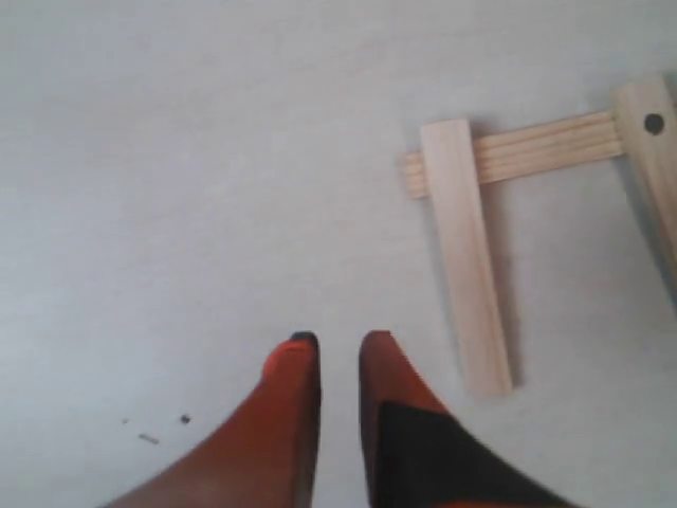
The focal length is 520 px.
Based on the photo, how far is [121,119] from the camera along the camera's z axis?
214 mm

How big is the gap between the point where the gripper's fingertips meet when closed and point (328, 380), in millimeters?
97

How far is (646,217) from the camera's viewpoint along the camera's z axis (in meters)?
0.207

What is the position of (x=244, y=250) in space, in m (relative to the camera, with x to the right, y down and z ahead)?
(-0.038, 0.008, 0.213)

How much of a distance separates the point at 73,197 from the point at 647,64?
0.236 m

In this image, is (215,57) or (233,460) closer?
(233,460)

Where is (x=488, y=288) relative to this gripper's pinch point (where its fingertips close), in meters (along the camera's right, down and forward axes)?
(0.056, -0.010, 0.080)

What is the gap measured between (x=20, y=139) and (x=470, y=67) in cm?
18.5

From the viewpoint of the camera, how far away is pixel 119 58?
0.702ft

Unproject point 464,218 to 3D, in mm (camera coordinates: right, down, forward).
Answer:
(49, -5, 200)

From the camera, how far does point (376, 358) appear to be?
0.101 m

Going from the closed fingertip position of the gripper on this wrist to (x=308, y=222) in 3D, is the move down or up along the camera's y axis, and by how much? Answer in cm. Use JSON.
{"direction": "up", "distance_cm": 3.5}

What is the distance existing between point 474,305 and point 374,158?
0.230 feet

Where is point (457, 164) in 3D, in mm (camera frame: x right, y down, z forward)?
(46, -25, 200)

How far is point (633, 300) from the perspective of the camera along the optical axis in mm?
207

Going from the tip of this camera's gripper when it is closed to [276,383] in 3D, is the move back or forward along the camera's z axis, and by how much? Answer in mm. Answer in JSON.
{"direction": "back", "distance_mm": 29}

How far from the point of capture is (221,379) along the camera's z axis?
0.701 feet

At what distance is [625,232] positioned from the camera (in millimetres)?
207

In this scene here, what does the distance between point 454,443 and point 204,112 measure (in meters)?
0.174

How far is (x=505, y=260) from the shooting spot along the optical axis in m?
0.208

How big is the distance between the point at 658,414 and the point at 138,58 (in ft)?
0.826

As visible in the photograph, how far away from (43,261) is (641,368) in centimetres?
24.4

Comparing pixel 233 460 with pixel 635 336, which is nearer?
pixel 233 460

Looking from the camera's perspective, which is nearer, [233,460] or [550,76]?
[233,460]

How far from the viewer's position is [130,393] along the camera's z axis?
0.706 ft
